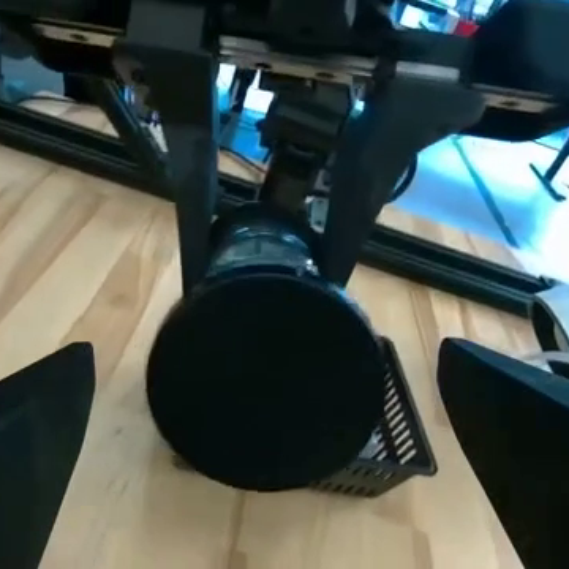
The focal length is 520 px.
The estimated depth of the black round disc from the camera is 0.10 metres.
